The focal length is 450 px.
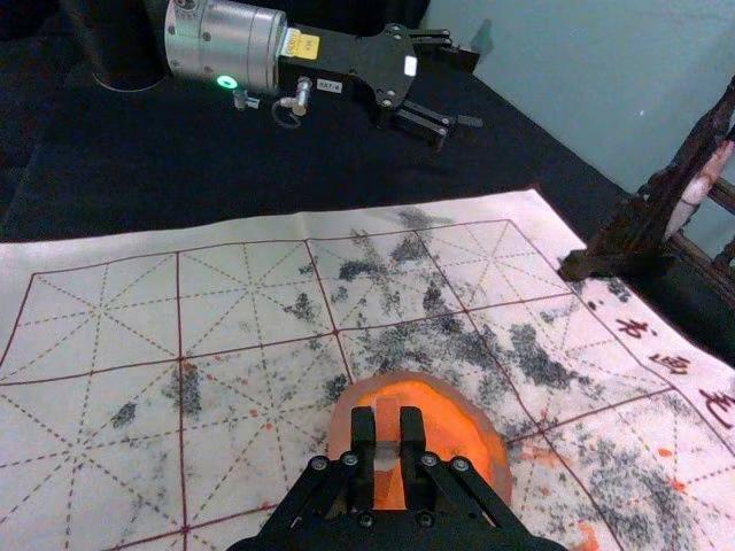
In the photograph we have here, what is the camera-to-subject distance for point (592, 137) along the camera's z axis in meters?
0.526

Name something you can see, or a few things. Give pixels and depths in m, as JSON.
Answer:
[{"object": "small orange-ended block", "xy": [387, 424], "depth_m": 0.151}]

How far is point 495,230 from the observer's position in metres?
0.413

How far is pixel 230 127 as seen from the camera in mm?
504

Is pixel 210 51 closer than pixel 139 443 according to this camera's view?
No

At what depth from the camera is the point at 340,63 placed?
31.4 cm

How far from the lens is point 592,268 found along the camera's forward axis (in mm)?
362

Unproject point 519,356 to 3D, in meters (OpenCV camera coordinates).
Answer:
(0.105, 0.055, 0.305)

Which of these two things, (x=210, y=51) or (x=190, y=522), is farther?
(x=210, y=51)

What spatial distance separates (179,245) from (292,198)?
0.366 feet

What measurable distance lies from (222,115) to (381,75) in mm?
280

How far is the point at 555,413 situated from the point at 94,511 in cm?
25.1

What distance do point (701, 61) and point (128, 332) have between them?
524 mm

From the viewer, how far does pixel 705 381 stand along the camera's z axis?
292 mm

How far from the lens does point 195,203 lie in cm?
39.5

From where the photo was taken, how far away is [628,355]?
0.313 m

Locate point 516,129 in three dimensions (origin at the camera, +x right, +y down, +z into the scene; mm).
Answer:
(197, -191, 586)
